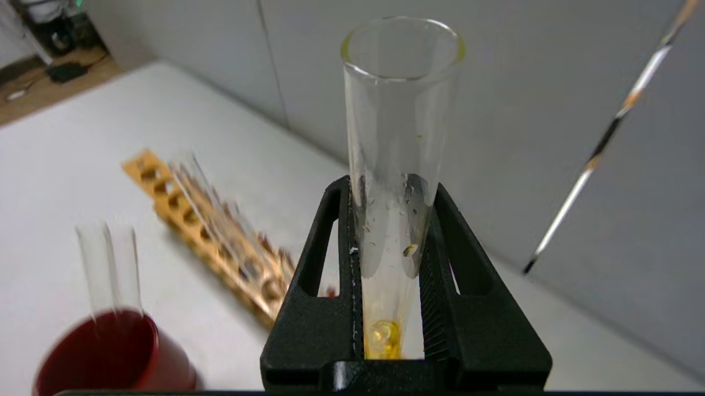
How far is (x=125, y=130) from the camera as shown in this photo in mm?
592

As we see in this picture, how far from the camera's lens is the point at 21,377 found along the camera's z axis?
0.33 metres

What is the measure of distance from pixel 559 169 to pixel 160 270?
416 mm

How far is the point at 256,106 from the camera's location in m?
0.60

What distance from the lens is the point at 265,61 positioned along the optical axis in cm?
49.6

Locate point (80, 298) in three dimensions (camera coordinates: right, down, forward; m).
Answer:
(-0.298, 0.104, 0.385)

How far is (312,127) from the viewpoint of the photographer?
515 mm

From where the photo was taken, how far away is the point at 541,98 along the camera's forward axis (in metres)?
0.26

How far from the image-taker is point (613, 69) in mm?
217

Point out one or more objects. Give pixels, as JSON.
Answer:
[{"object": "tube", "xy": [394, 165]}]

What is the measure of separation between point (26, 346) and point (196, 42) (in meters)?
0.48

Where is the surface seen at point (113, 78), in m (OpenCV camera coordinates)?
(-1.492, -0.765, 2.191)

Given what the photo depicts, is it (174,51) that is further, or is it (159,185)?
(174,51)

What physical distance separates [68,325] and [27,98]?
8.020ft

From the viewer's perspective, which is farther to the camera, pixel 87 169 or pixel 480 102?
pixel 87 169

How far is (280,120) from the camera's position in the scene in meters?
0.57

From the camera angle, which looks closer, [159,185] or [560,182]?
[560,182]

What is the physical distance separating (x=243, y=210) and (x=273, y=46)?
21.5 cm
